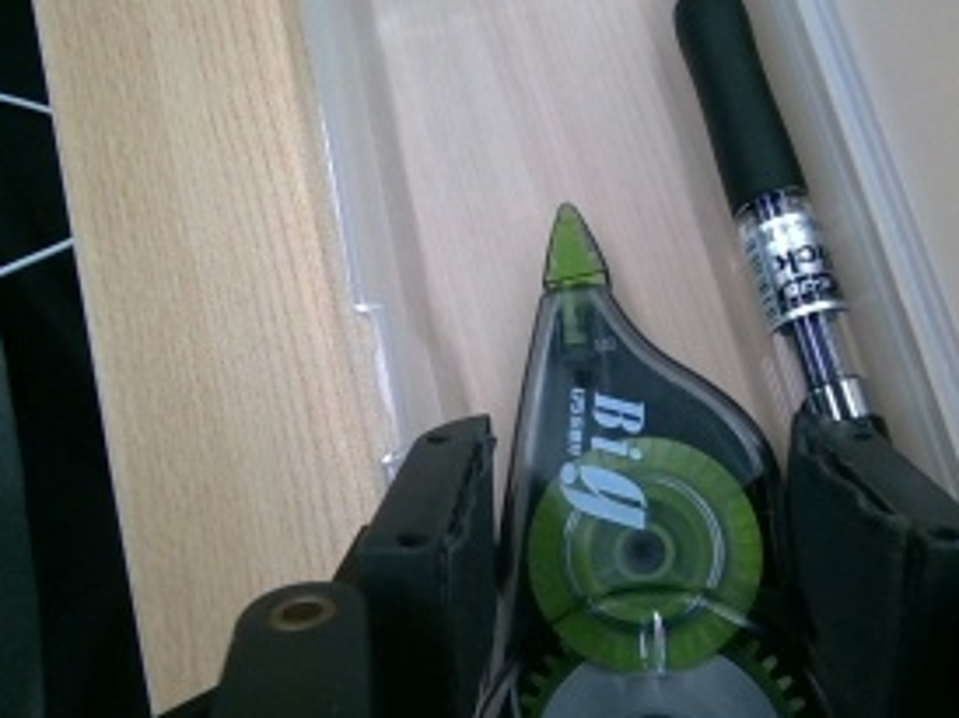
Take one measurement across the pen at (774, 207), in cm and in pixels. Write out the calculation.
Physical span ≈ 1.1 cm
Edge pixels: (737, 220), (807, 197)
Span in the image = √((807 − 737)² + (220 − 197)²) = 74 px
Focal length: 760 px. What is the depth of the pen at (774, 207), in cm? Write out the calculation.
Depth = focal length × physical span / span in the image = 760 × 1.1 / 74 = 11.3 cm
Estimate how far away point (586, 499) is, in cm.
9.0
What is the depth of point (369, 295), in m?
0.127
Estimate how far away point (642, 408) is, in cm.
9.2
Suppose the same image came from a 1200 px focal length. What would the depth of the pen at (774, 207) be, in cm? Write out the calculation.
Depth = focal length × physical span / span in the image = 1200 × 1.1 / 74 = 17.8 cm
